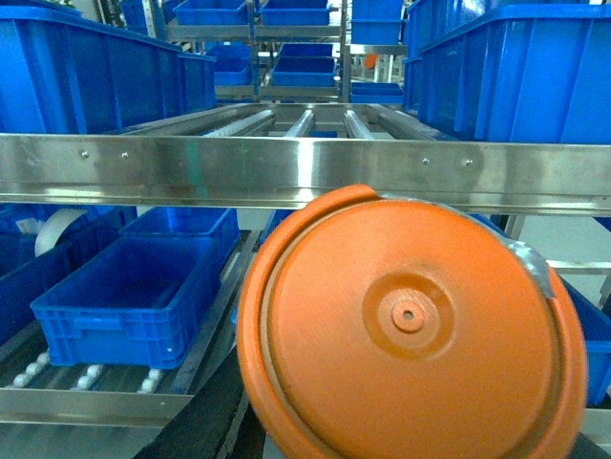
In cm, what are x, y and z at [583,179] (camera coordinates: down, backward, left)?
(-7.8, -50.1, -35.7)

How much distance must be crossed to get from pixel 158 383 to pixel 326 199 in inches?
36.06

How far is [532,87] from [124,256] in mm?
1141

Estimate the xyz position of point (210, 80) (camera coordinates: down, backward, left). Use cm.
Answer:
(-53.0, -128.2, 34.1)

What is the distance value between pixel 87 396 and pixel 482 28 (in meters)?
0.963

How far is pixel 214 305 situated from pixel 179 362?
0.802ft

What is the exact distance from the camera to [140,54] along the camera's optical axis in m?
0.732

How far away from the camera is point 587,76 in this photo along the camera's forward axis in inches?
18.34

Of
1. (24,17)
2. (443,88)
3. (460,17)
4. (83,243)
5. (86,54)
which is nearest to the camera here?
(24,17)

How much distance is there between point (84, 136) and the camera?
1.684 feet

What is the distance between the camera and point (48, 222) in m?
1.162

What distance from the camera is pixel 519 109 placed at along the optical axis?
1.591ft

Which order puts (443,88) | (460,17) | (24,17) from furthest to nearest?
1. (460,17)
2. (443,88)
3. (24,17)

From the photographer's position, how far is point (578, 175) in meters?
0.499

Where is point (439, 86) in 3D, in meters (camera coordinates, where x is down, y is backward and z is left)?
(-0.290, -0.728, -0.243)

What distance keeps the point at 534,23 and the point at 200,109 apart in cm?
98.7

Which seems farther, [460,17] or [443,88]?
[460,17]

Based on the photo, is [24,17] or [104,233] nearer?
[24,17]

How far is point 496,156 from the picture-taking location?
0.495 meters

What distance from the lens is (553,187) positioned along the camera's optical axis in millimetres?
509

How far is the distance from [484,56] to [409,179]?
18.0 cm

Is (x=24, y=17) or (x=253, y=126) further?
(x=253, y=126)

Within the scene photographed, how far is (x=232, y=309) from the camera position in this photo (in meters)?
1.023
